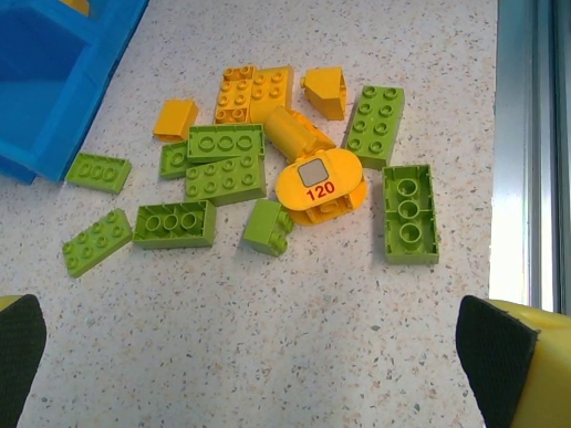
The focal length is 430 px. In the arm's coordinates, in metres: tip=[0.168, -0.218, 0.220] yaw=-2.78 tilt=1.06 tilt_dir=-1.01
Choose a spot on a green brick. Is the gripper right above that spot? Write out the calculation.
Green brick: at (374, 121)
Going straight down, the gripper lands at: (364, 388)
Error right in the picture: about 0.033 m
Error up in the picture: about 0.179 m
Picture right, in the arm's axes = (cos(yaw), sin(yaw)) = (cos(-2.78), sin(-2.78)) = (-0.935, -0.354)
Picture up, in the arm's axes = (-sin(yaw), cos(yaw)) = (0.354, -0.935)
Move = error right * picture right + error up * picture up = 0.033 * (-0.935, -0.354) + 0.179 * (0.354, -0.935) = (0.033, -0.179) m
Target = tip + move = (0.168, -0.218) + (0.033, -0.179) = (0.201, -0.397) m
Length of the move = sqrt(0.033^2 + (-0.179)^2) = 0.182 m
Lined up (within 0.02 m)? 0.182 >= 0.02, so no
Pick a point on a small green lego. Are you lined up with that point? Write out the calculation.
Small green lego: at (94, 244)
Going straight down, the gripper lands at: (364, 388)
Error right in the picture: about -0.213 m
Error up in the picture: about 0.114 m
Picture right, in the arm's axes = (cos(yaw), sin(yaw)) = (cos(-2.78), sin(-2.78)) = (-0.935, -0.354)
Picture up, in the arm's axes = (-sin(yaw), cos(yaw)) = (0.354, -0.935)
Move = error right * picture right + error up * picture up = -0.213 * (-0.935, -0.354) + 0.114 * (0.354, -0.935) = (0.240, -0.031) m
Target = tip + move = (0.168, -0.218) + (0.240, -0.031) = (0.408, -0.249) m
Length of the move = sqrt(0.240^2 + (-0.031)^2) = 0.242 m
Lined up (within 0.02 m)? 0.242 >= 0.02, so no
